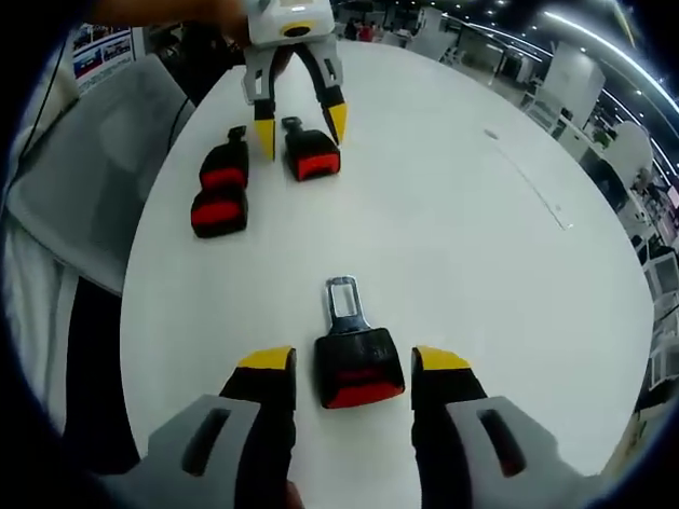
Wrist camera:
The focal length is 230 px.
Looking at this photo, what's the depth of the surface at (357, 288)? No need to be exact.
around 18 centimetres

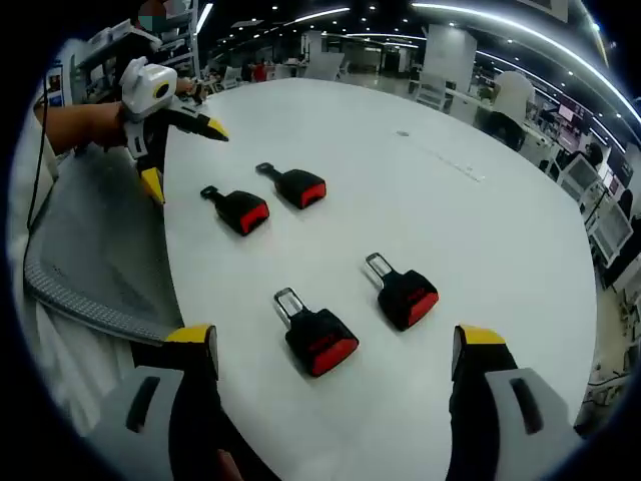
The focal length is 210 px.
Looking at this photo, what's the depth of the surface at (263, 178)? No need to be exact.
around 38 centimetres

